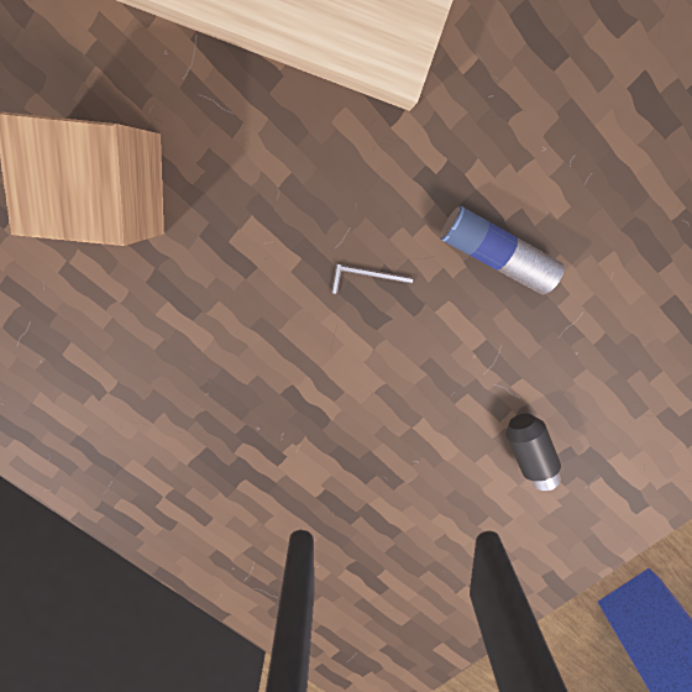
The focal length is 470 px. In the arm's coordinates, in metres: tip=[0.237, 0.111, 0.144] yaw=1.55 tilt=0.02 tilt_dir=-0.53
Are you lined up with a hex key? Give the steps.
Hex key: pixel (366, 273)
Where the gripper would land: (363, 299)
Offset right in the picture: about 0.002 m
Offset up in the picture: about 0.017 m
Picture right, in the arm's axes = (cos(yaw), sin(yaw)) = (cos(1.55), sin(1.55)) = (0.021, 1.000)
Picture up, in the arm's axes = (-sin(yaw), cos(yaw)) = (-1.000, 0.021)
Move = offset right * picture right + offset up * picture up = 0.002 * (0.021, 1.000) + 0.017 * (-1.000, 0.021) = (-0.017, 0.002) m
Goal = tip + move = (0.237, 0.111) + (-0.017, 0.002) = (0.220, 0.113) m
Distance to move = sqrt((-0.017)^2 + 0.002^2) = 0.017 m
Lined up (within 0.02 m)? 0.017 < 0.02, so yes
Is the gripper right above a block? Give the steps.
Block: pixel (80, 179)
Where the gripper would land: (363, 299)
Offset right in the picture: about -0.133 m
Offset up in the picture: about 0.070 m
Picture right, in the arm's axes = (cos(yaw), sin(yaw)) = (cos(1.55), sin(1.55)) = (0.021, 1.000)
Picture up, in the arm's axes = (-sin(yaw), cos(yaw)) = (-1.000, 0.021)
Move = offset right * picture right + offset up * picture up = -0.133 * (0.021, 1.000) + 0.070 * (-1.000, 0.021) = (-0.073, -0.132) m
Goal = tip + move = (0.237, 0.111) + (-0.073, -0.132) = (0.164, -0.021) m
Distance to move = sqrt((-0.073)^2 + (-0.132)^2) = 0.151 m
Lined up (within 0.02 m)? 0.151 >= 0.02, so no
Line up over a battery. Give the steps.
Battery: pixel (502, 251)
Where the gripper would land: (363, 299)
Offset right in the picture: about 0.076 m
Offset up in the picture: about 0.034 m
Picture right, in the arm's axes = (cos(yaw), sin(yaw)) = (cos(1.55), sin(1.55)) = (0.021, 1.000)
Picture up, in the arm's axes = (-sin(yaw), cos(yaw)) = (-1.000, 0.021)
Move = offset right * picture right + offset up * picture up = 0.076 * (0.021, 1.000) + 0.034 * (-1.000, 0.021) = (-0.032, 0.077) m
Goal = tip + move = (0.237, 0.111) + (-0.032, 0.077) = (0.205, 0.188) m
Distance to move = sqrt((-0.032)^2 + 0.077^2) = 0.083 m
Lined up to begin with (within 0.02 m)? 0.083 >= 0.02, so no
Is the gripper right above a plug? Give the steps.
Plug: pixel (534, 451)
Where the gripper would land: (363, 299)
Offset right in the picture: about 0.110 m
Offset up in the picture: about -0.092 m
Picture right, in the arm's axes = (cos(yaw), sin(yaw)) = (cos(1.55), sin(1.55)) = (0.021, 1.000)
Picture up, in the arm's axes = (-sin(yaw), cos(yaw)) = (-1.000, 0.021)
Move = offset right * picture right + offset up * picture up = 0.110 * (0.021, 1.000) + (-0.092) * (-1.000, 0.021) = (0.094, 0.108) m
Goal = tip + move = (0.237, 0.111) + (0.094, 0.108) = (0.331, 0.219) m
Distance to move = sqrt(0.094^2 + 0.108^2) = 0.143 m
Lined up (within 0.02 m)? 0.143 >= 0.02, so no
